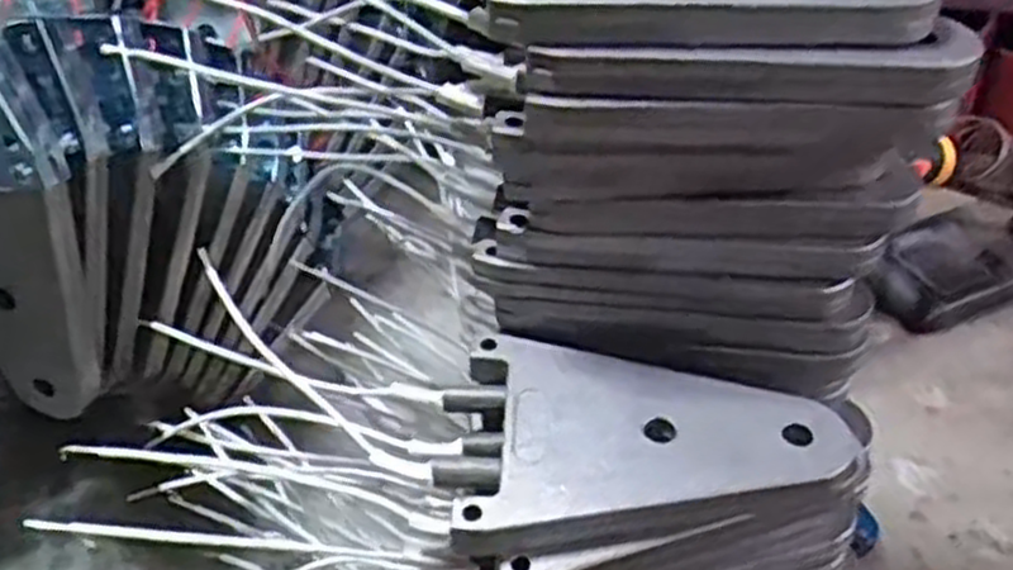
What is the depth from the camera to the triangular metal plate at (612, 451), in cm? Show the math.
Opposite edges: (505, 412), (857, 453)
Actual size parallel to the image plane ≈ 9.5 cm
Apparent size = √((857 − 505)² + (453 − 412)²) = 354 px
Focal length ≈ 990 px
Distance from the camera = focal length × actual size ÷ apparent size = 990 × 9.5 ÷ 354 = 26.6 cm
